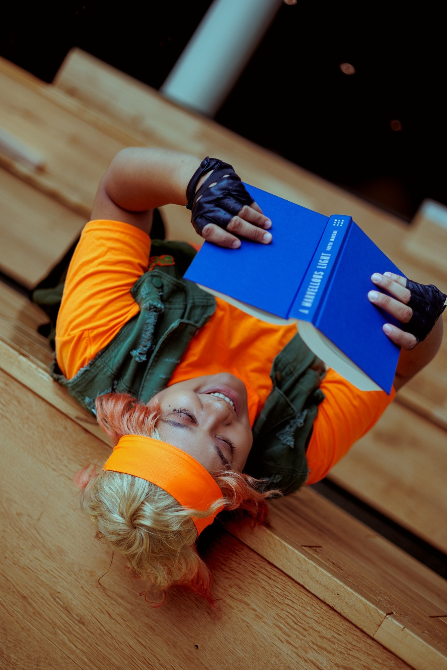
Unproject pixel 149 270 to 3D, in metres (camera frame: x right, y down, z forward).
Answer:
(-0.16, -0.14, 0.99)

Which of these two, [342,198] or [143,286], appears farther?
[342,198]

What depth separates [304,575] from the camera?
2.25 ft

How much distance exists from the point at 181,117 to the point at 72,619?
1.45 m

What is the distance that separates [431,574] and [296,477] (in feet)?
1.85

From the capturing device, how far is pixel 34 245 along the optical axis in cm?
147

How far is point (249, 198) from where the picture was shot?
26.5 inches

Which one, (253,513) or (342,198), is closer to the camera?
(253,513)

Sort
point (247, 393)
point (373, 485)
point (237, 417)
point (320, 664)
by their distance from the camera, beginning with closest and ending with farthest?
point (320, 664) < point (237, 417) < point (247, 393) < point (373, 485)

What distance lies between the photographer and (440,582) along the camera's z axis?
118cm

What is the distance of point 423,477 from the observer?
127 centimetres

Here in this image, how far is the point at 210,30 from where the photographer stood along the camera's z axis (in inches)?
66.4

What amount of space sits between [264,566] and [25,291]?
4.02ft

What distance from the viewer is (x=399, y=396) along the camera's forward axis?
1.27 m

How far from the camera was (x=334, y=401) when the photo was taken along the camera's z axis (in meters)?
1.05

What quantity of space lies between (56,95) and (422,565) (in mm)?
1805

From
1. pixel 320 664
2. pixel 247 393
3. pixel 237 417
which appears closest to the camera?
pixel 320 664

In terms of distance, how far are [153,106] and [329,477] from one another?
52.6 inches

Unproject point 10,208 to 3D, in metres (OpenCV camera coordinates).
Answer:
(-0.69, -0.41, 1.49)

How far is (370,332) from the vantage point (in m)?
0.61

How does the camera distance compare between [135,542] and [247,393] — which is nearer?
[135,542]

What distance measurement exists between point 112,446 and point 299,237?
1.62ft

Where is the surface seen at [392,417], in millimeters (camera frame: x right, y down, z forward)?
(477, 234, 1292)
